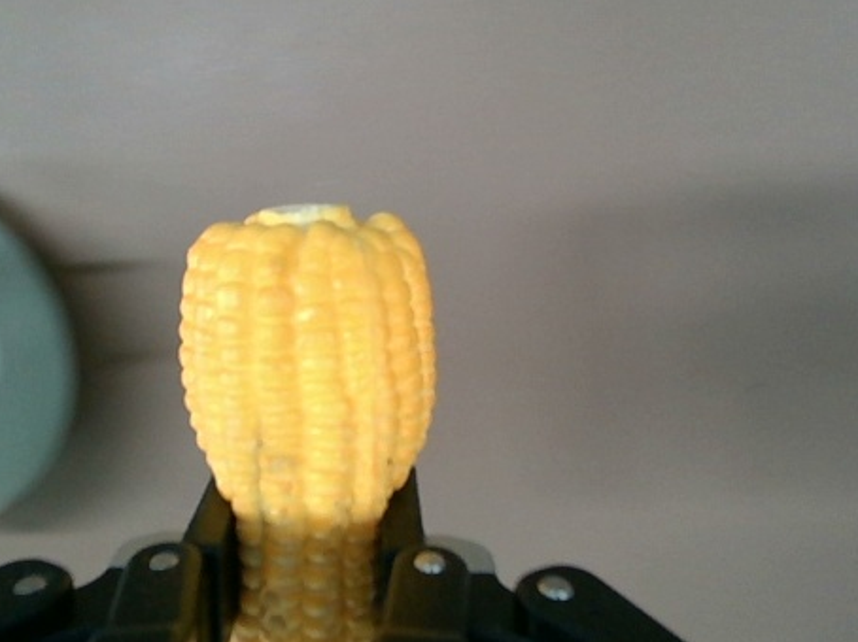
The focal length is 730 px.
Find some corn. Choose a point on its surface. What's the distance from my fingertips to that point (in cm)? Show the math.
Where the fingertips would meet: at (319, 507), depth ≈ 16.4 cm
Corn: at (307, 355), depth ≈ 12.8 cm
Ahead = object depth − fingertip depth = 12.8 − 16.4 = -3.6 cm
Right of the fingertips ≈ 0.0 cm
Down from the fingertips ≈ -4.0 cm
Distance = √(ahead² + right² + down²) = √((-3.6)² + 0.0² + (-4.0)²) = 5.4 cm
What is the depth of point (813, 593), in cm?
43.5
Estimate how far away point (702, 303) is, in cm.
41.3
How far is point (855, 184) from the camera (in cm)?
38.4
